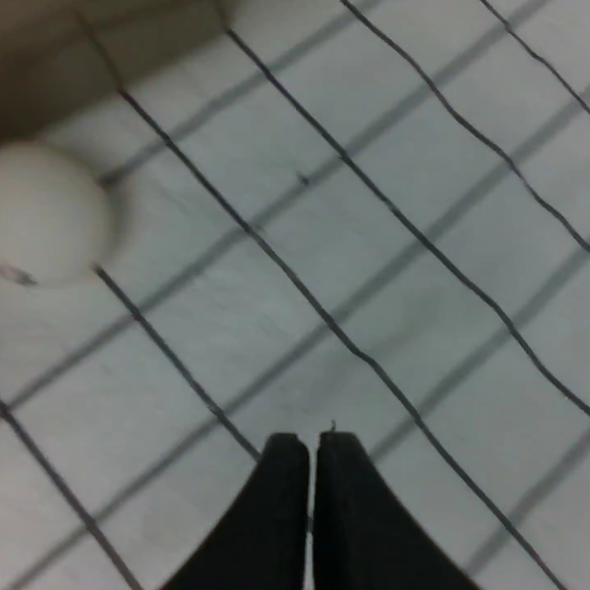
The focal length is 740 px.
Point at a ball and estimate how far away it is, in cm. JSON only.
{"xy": [40, 215], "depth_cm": 21.7}
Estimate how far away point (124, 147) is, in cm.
26.5
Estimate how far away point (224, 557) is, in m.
0.08
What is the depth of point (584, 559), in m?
0.27
